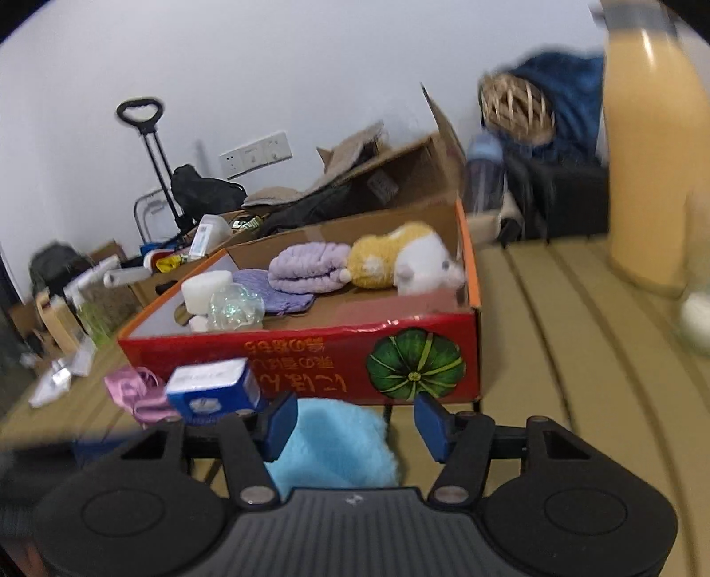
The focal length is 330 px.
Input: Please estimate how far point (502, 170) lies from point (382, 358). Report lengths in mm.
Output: 447 mm
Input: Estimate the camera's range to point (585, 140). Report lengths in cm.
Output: 51.3 cm
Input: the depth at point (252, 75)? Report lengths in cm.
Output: 75.3 cm
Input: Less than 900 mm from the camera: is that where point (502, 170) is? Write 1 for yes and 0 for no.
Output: 1
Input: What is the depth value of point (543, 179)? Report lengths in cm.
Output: 33.2 cm
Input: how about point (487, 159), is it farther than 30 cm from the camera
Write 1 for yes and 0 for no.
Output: 1
